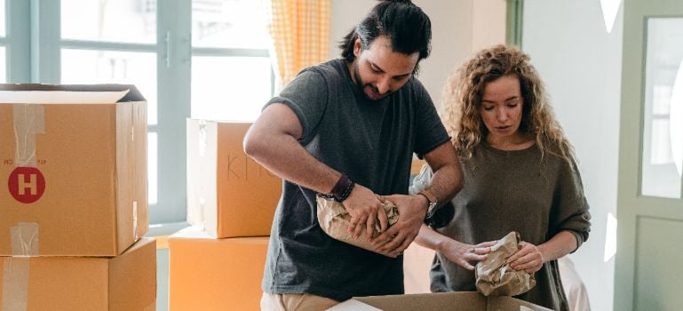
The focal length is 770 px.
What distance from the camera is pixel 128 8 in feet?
11.5

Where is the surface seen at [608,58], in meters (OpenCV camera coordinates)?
(1.27, -0.46, 3.65)

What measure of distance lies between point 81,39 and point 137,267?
187cm

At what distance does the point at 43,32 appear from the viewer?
10.6ft

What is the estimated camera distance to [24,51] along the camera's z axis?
326cm

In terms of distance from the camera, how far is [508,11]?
4273 mm

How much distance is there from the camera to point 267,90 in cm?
396

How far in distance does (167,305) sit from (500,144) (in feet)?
6.74

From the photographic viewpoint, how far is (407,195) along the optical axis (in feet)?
5.24

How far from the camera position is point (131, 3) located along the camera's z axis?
11.5 ft

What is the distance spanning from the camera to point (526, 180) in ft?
5.89

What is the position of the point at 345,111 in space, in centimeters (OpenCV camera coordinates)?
(1, -9, 159)

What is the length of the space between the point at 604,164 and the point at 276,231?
2485 millimetres

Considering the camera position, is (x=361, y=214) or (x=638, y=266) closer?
(x=361, y=214)

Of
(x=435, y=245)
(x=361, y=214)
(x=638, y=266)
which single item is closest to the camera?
(x=361, y=214)

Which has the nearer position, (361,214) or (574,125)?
(361,214)

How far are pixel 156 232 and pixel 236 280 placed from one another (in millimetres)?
1193

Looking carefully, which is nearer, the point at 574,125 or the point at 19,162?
the point at 19,162

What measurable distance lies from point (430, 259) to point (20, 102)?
1954 millimetres

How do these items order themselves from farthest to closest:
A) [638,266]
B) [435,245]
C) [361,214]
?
[638,266], [435,245], [361,214]

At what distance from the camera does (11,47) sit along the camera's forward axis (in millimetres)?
3205

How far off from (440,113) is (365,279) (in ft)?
1.85

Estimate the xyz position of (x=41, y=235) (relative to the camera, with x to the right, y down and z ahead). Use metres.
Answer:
(-0.64, 0.17, 1.63)
